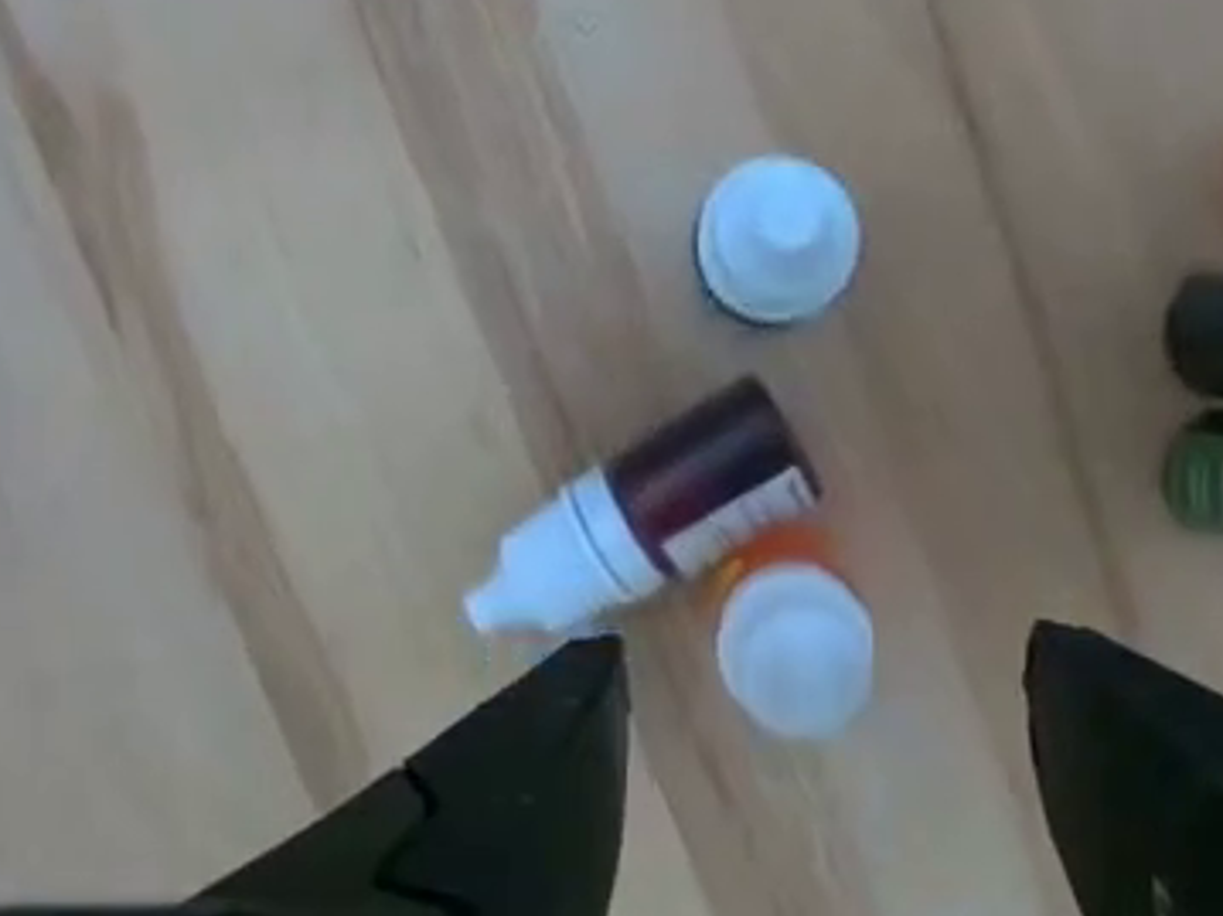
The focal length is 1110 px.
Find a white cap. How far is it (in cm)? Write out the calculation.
Position in the image: (781, 219)
Endpoints: (696, 240), (860, 240)
Size in pixels = 860 - 696 = 164 px
Actual size ≈ 1.7 cm
Distance from the camera = focal length * actual size / size in pixels = 1110 * 1.7 / 164 = 11.5 cm
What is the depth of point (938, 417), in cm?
15.2
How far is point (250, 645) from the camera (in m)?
0.153
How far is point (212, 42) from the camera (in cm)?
14.5
